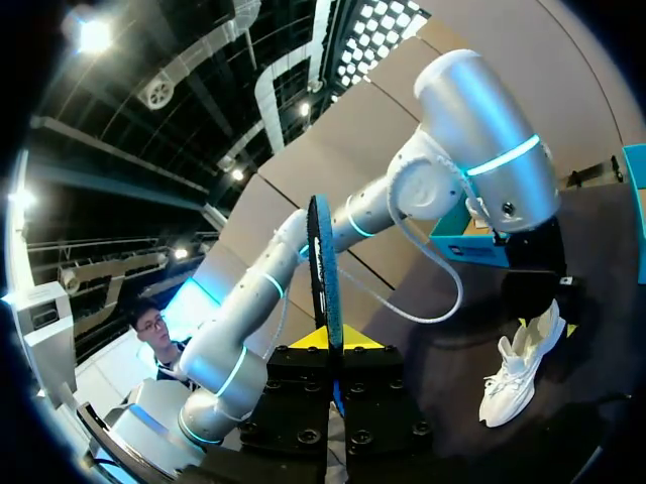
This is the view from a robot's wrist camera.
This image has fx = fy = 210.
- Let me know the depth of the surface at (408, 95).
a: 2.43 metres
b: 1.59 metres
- b
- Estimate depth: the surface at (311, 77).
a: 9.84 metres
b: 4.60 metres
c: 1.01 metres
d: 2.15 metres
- b
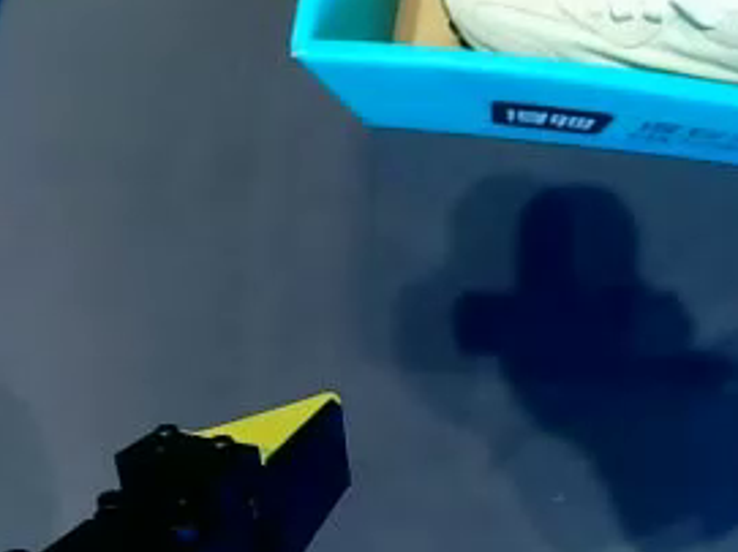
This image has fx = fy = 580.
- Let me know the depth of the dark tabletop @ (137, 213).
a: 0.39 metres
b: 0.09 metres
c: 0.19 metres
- a
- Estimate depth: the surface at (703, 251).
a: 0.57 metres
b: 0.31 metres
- b
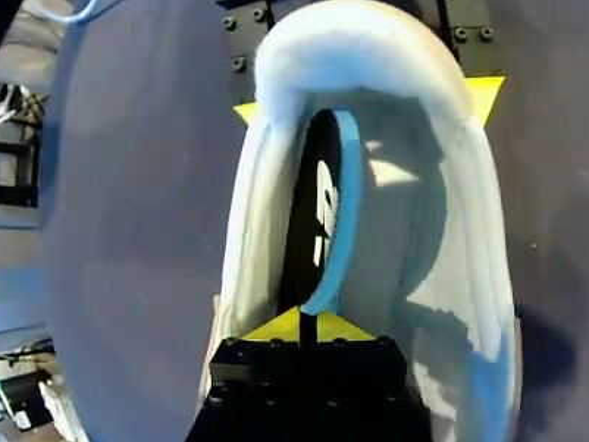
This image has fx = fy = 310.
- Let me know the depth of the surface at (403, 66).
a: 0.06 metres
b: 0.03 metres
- a
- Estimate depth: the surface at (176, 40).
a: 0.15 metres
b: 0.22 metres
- b
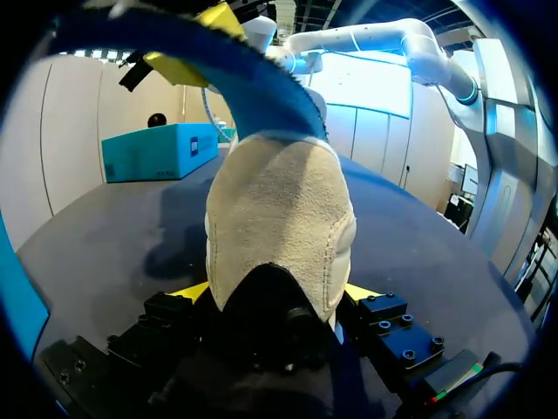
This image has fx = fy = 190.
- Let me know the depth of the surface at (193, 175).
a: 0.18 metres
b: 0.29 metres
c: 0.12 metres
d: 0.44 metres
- d
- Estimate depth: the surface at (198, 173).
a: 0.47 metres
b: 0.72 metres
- a
